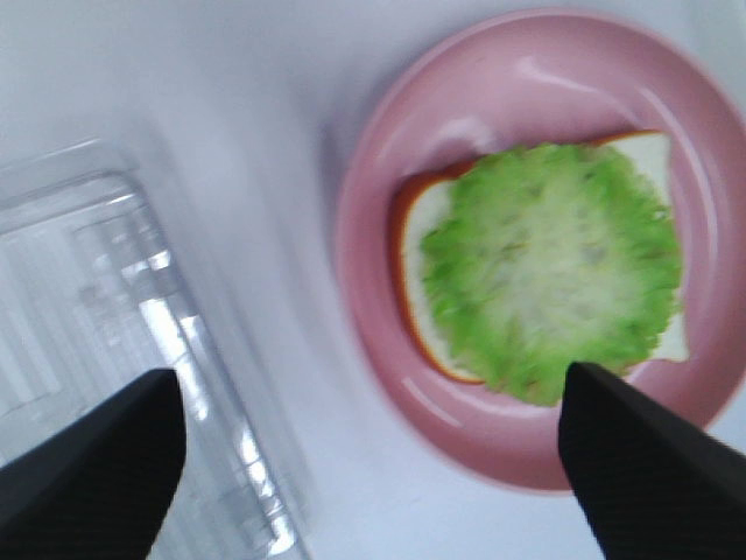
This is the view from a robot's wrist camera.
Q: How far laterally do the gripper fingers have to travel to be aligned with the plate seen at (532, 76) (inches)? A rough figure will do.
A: Right 3 in.
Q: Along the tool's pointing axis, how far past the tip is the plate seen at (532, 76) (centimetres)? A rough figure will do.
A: 17 cm.
